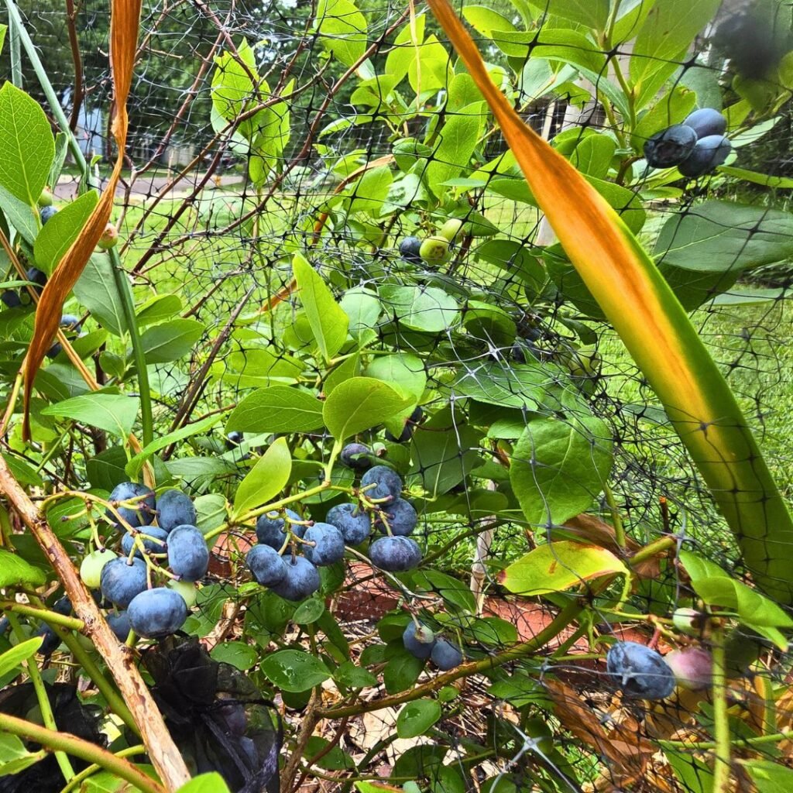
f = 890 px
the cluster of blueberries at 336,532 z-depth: 20.8 cm
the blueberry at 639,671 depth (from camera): 19.4 cm
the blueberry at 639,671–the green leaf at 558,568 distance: 2.8 cm
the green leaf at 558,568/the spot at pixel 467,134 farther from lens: the spot at pixel 467,134
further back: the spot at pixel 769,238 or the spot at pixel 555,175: the spot at pixel 769,238
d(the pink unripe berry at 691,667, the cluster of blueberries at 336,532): 8.5 cm
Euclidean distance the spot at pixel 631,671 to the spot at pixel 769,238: 10.5 cm
